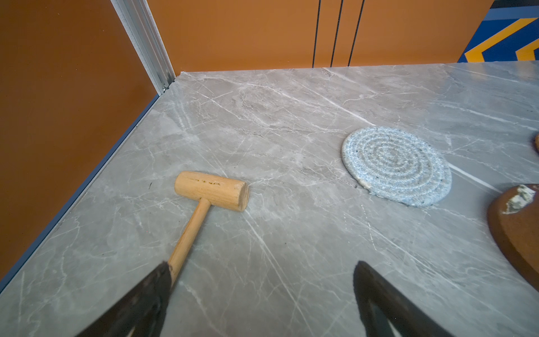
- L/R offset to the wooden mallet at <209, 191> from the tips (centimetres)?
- 5.2 cm to the left
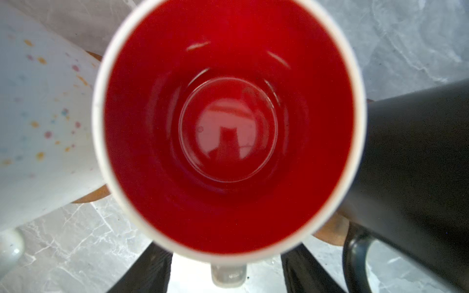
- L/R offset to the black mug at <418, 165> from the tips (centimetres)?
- 6.3 cm to the right
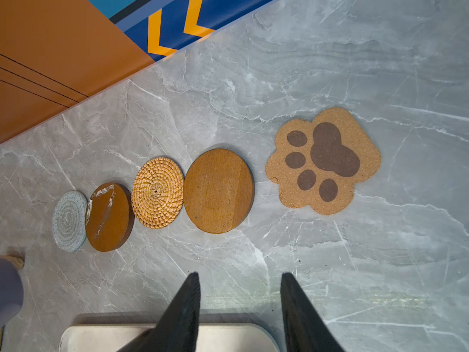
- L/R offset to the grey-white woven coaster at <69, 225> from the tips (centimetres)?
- 33.9 cm to the left
